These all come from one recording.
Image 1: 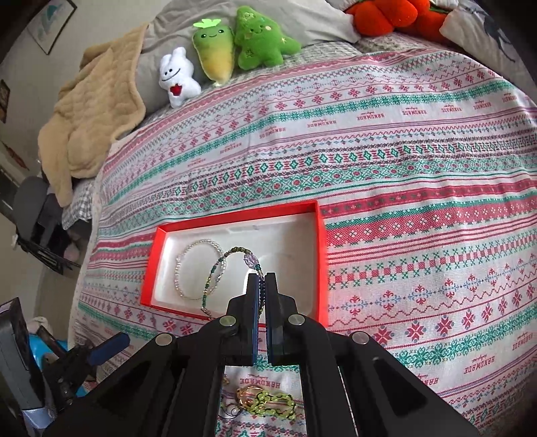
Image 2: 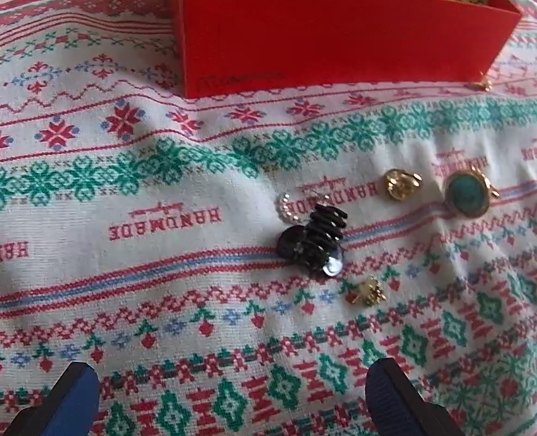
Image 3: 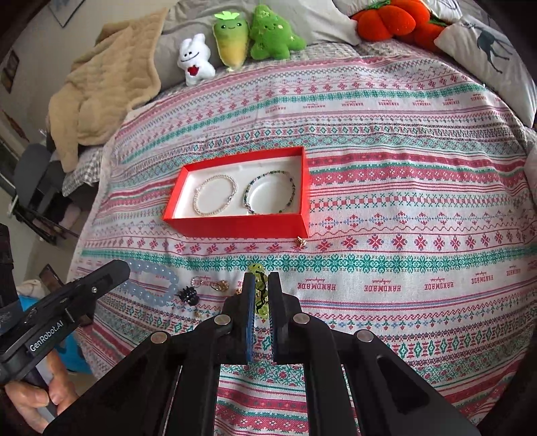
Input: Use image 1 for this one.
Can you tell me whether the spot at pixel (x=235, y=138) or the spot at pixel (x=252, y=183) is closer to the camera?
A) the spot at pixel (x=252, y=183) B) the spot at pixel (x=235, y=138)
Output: A
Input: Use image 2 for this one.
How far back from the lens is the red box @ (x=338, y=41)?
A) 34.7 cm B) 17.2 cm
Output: B
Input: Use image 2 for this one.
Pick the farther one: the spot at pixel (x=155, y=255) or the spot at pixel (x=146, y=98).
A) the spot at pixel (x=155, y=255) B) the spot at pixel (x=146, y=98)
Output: B
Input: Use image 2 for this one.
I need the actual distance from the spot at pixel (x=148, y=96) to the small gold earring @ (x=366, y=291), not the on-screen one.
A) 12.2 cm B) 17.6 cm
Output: A
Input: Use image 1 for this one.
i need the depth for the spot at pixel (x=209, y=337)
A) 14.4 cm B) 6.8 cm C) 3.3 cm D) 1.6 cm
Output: B
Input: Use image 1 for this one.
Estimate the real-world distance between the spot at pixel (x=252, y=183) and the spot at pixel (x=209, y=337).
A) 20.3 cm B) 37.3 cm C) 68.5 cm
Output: A
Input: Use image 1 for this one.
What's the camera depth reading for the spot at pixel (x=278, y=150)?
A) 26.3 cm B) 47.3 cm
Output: A
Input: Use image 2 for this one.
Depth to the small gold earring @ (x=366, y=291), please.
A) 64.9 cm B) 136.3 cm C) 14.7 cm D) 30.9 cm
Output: C
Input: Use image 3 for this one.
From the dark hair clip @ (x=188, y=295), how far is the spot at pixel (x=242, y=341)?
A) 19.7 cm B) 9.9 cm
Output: A
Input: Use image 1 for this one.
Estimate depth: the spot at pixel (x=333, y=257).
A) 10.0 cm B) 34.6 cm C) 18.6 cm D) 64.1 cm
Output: C
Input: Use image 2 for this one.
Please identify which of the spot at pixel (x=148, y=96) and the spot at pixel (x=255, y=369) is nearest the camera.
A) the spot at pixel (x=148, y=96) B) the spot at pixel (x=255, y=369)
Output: B
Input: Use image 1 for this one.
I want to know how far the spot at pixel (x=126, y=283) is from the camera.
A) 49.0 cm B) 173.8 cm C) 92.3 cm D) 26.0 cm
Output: D
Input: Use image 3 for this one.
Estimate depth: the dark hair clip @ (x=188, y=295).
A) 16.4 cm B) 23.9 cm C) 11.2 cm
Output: B
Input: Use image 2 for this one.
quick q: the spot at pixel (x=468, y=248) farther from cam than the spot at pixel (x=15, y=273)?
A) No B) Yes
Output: B
